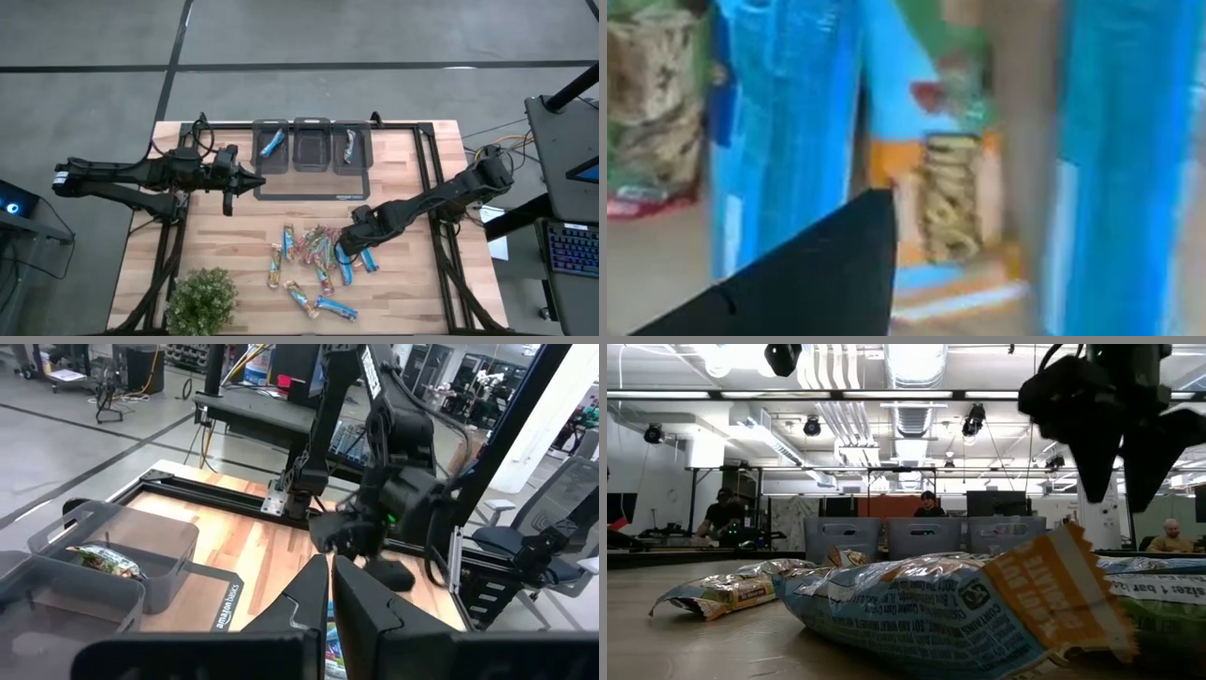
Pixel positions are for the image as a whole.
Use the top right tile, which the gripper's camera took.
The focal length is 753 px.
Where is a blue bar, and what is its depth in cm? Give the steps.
Pixel: (1128, 151)
Edge pixels: (1057, 160), (1190, 168)
Span in pixels = √((1190 − 1057)² + (168 − 160)²) = 133 px
Physical span ≈ 2.8 cm
Depth = focal length × physical span / span in pixels = 753 × 2.8 / 133 = 15.9 cm
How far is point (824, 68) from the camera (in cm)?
15.4
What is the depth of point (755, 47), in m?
0.153
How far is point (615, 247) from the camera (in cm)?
19.6
